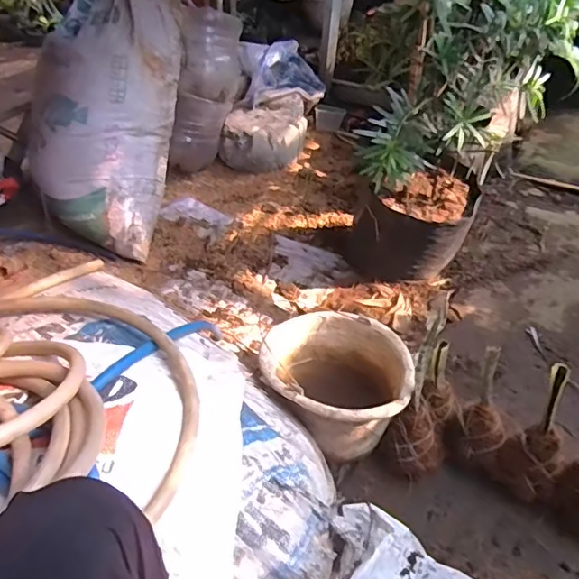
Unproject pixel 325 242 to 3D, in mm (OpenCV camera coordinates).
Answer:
(89, -123, 1333)

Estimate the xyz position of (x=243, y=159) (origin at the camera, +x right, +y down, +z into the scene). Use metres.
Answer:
(-0.146, -0.407, 1.586)

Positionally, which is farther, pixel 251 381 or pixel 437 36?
pixel 437 36

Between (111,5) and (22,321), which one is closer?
(22,321)

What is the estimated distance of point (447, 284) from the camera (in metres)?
1.20

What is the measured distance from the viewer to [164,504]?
55.8 centimetres

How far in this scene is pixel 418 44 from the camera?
0.94 meters

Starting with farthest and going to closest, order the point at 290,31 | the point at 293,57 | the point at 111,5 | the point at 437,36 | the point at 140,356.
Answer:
the point at 290,31, the point at 293,57, the point at 111,5, the point at 437,36, the point at 140,356

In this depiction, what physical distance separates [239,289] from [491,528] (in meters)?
0.68

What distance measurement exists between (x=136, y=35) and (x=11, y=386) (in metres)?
0.85

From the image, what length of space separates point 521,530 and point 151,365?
613 mm

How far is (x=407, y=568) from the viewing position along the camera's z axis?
751mm

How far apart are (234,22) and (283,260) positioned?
71.2cm

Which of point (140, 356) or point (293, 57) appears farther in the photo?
point (293, 57)

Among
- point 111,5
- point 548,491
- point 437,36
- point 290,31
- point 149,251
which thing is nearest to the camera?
point 548,491

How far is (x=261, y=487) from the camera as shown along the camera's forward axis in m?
0.65

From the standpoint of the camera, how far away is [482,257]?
1.26 m

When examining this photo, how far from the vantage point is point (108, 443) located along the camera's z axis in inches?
23.76

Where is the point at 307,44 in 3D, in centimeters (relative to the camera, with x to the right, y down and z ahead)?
(9.0, -120.5, 248.7)

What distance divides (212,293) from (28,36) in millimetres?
2010

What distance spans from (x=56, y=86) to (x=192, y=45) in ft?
1.38

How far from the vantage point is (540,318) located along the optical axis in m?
1.13

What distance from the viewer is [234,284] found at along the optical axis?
4.064ft
